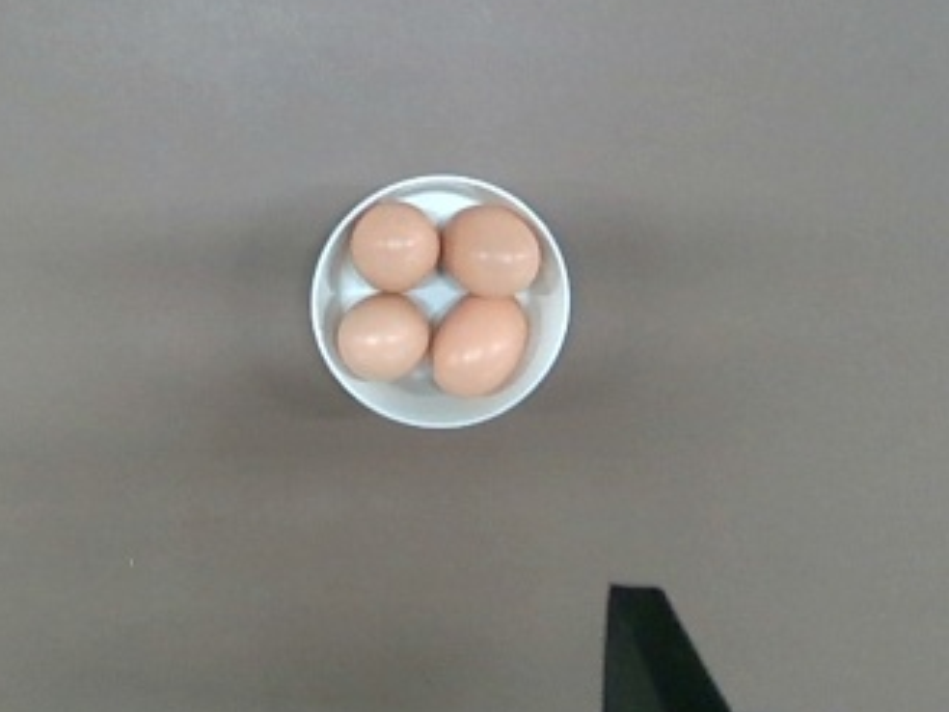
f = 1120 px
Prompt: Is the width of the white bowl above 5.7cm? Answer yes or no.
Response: Yes.

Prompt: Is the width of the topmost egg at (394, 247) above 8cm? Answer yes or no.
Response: No.

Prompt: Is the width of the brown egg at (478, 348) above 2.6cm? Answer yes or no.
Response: Yes.

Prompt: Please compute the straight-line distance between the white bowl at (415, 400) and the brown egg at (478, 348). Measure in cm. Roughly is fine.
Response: 4

